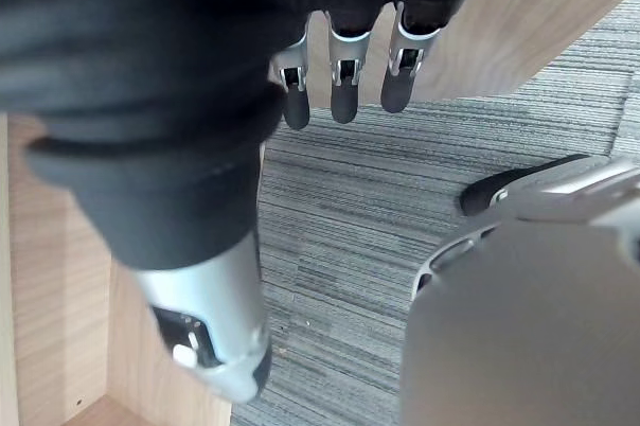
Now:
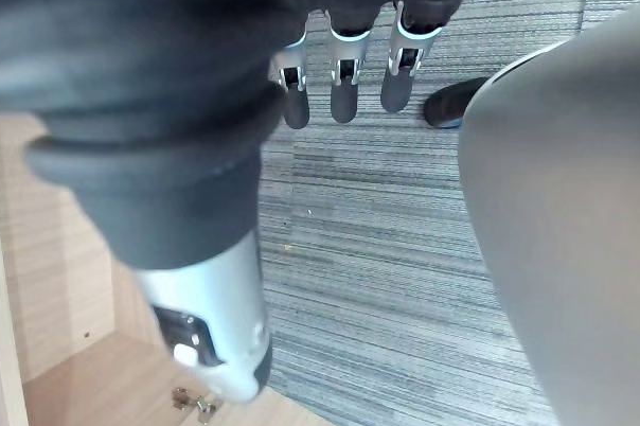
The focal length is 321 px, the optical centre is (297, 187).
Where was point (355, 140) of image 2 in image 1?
[360, 268]
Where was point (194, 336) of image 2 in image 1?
on the gripper
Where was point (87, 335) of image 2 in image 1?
[79, 402]
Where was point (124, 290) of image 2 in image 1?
[119, 361]
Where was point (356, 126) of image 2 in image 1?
[362, 256]
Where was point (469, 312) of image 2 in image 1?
out of view
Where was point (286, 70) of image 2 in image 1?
on the gripper
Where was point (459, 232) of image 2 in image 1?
hidden
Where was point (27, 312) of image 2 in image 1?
[25, 391]
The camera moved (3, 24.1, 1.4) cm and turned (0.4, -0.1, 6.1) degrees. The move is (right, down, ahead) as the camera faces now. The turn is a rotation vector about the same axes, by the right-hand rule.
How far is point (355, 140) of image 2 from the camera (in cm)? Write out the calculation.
Match in image 1: (360, 268)
Lens distortion: small
With the camera's turn undone = (360, 268) rotated by (-0.4, 0.1, -6.1) degrees = (369, 263)
Disparity in y = 263 - 140 = 123 px
Pixels from centre = 263 - 187 = 76 px
Depth = (focal length × move down - pixels from centre × move ahead) / disparity = (321 × 24.1 - 76 × 1.4) / 123 = (7736.1 - 106.4) / 123 = 7629.7 / 123 = 62.0 cm
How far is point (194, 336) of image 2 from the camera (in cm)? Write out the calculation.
Match in image 1: it moves with the camera, so can't triangulate
Depth by eye ≈ 6.1 cm
